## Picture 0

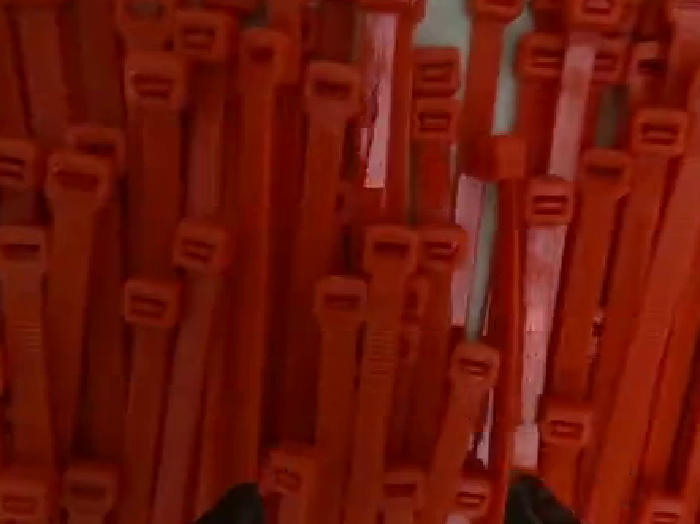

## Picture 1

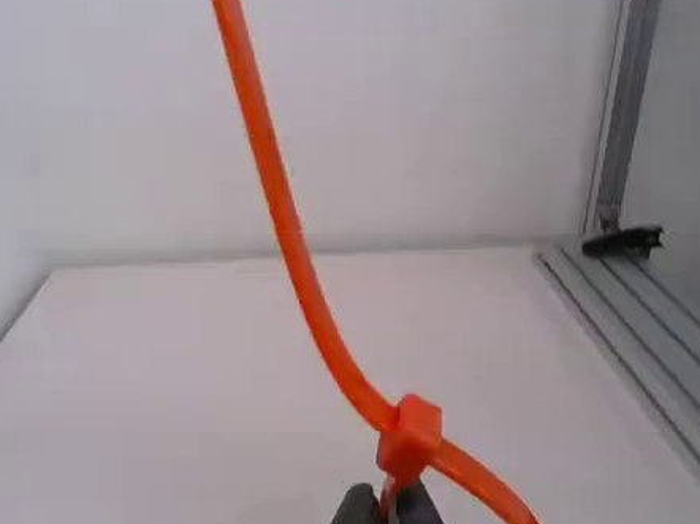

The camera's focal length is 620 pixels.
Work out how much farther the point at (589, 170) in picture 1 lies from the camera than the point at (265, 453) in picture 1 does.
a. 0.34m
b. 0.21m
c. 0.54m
a
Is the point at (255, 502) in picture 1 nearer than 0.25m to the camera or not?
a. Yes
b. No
b
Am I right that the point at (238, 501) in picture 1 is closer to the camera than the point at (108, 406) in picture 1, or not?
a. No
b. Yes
b
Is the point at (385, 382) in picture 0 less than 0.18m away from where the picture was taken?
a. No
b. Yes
b
